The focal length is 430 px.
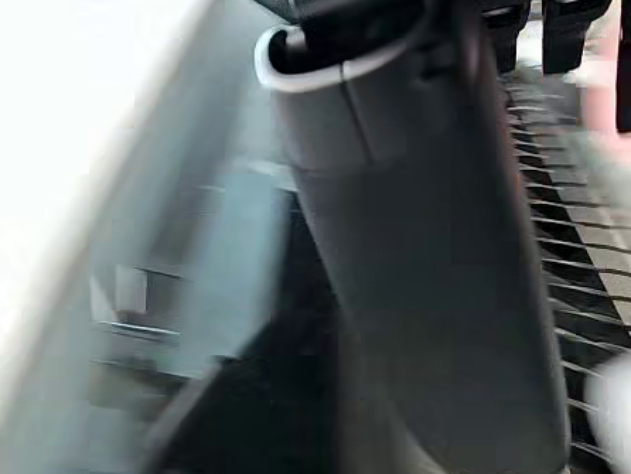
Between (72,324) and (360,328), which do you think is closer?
(360,328)

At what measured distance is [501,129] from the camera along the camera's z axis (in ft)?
0.191

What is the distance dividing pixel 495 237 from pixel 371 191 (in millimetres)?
22

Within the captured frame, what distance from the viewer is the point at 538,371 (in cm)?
8.5

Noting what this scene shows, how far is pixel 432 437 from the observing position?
0.089 metres

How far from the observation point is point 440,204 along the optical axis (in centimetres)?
6.0

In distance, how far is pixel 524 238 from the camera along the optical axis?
0.067 metres

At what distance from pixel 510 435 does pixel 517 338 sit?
33mm

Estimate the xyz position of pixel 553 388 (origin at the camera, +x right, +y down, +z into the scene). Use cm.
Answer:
(5.3, 3.4, 9.2)

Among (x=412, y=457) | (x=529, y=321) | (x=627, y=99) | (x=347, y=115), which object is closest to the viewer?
(x=347, y=115)

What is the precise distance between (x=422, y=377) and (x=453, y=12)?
0.061 meters

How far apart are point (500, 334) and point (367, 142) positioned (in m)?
0.044

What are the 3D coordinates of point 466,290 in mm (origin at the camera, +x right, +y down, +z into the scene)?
(24, 9, 67)

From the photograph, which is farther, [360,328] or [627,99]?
[627,99]

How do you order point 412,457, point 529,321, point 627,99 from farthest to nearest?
point 412,457 > point 627,99 > point 529,321

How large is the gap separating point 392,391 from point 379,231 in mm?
34

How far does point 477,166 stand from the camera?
0.189 feet

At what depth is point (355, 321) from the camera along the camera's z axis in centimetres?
7.2

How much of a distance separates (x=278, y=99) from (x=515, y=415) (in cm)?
8.2

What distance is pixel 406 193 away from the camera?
0.059 m

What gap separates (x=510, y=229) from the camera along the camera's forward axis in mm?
64

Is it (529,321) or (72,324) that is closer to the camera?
(529,321)

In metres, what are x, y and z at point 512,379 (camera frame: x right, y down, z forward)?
(0.039, 0.028, 0.083)
